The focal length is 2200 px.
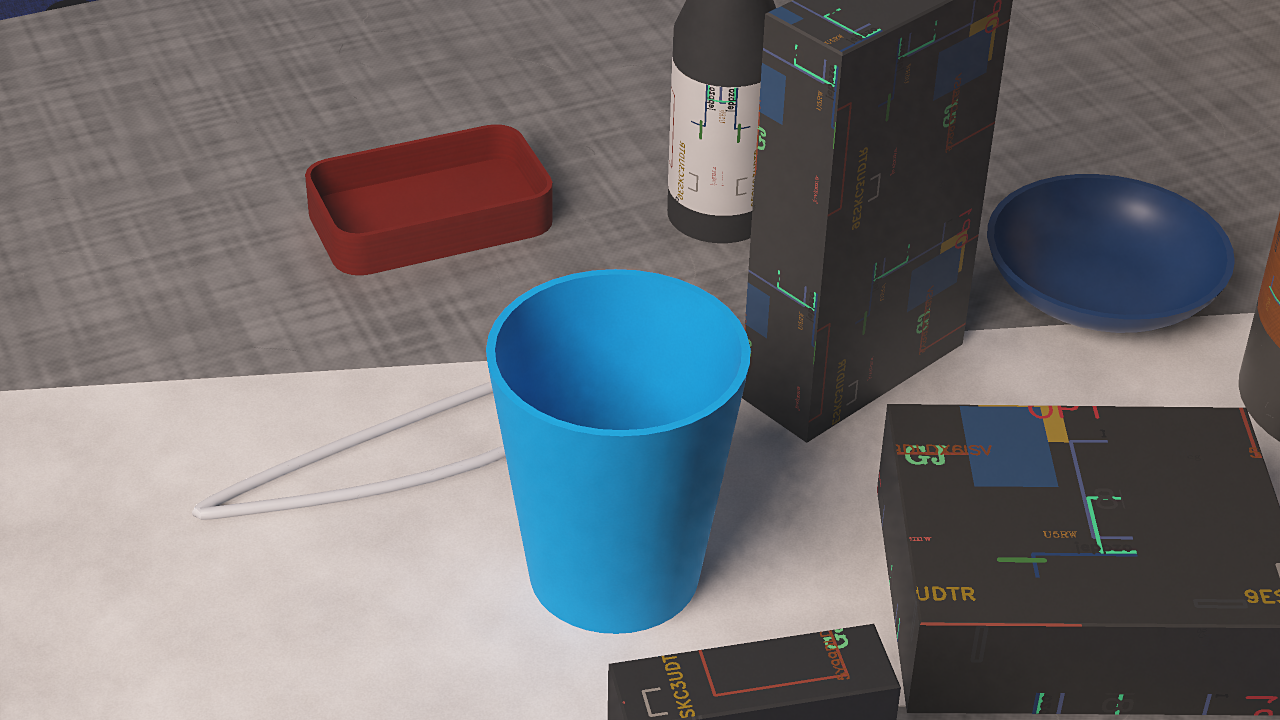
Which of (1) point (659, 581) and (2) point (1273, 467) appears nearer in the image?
(1) point (659, 581)

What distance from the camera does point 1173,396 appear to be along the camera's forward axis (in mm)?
891

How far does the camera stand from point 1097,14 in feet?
3.696

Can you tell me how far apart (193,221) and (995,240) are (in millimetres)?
350

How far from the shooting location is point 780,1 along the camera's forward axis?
3.707 ft

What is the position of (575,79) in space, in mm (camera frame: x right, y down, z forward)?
(-31, -136, 1068)

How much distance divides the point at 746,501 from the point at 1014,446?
0.106 meters

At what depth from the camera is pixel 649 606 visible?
0.775 m

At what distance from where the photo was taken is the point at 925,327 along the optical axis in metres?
0.884

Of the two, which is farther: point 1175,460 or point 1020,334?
point 1020,334

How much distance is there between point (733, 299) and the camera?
93.6cm

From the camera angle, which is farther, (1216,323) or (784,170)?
(1216,323)

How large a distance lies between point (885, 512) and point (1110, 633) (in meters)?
0.113

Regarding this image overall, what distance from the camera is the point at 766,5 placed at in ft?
2.979

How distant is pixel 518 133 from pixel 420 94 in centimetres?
8.3

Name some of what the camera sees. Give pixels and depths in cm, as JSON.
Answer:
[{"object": "bowl", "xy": [1109, 252], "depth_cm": 95.9}]

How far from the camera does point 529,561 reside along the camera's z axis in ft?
2.573

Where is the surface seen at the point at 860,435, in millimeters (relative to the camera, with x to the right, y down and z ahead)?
(87, 30, 869)
